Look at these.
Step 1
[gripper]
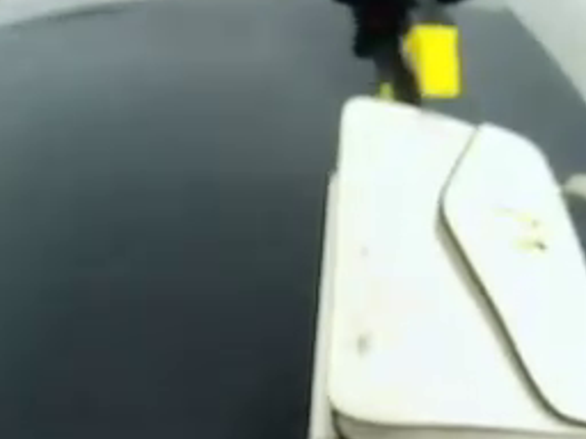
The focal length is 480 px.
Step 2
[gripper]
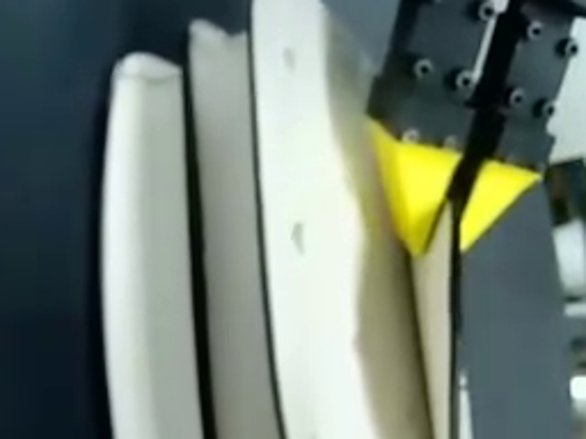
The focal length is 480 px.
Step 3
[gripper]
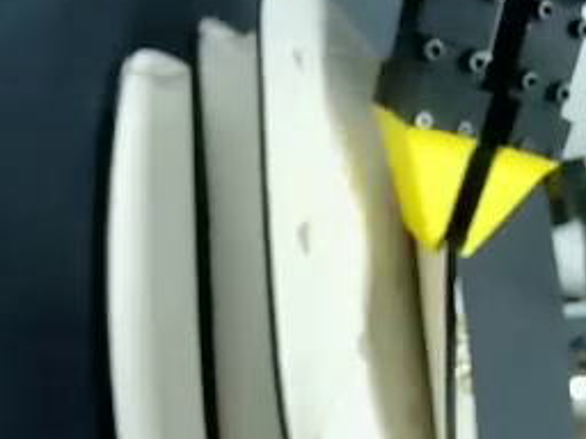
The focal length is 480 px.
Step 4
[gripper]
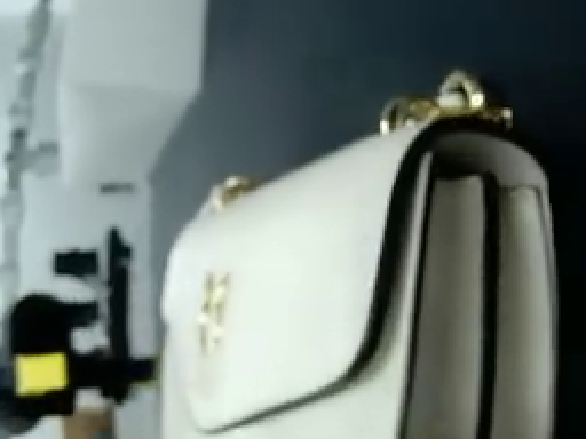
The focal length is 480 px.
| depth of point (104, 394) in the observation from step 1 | 21 cm. |
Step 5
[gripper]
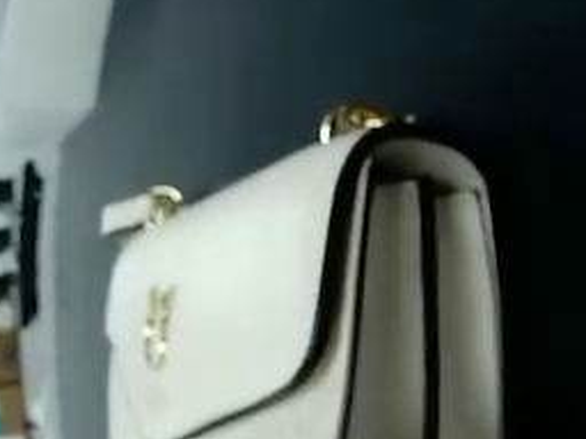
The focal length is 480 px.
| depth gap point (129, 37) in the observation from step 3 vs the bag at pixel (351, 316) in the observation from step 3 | 4 cm. |
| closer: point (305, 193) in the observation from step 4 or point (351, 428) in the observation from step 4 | Point (351, 428) in the observation from step 4. |
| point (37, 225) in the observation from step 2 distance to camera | 12 cm. |
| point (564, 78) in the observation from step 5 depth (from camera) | 11 cm. |
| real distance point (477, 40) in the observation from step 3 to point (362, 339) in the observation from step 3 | 10 cm. |
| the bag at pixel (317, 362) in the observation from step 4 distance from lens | 10 cm. |
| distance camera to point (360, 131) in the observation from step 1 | 26 cm. |
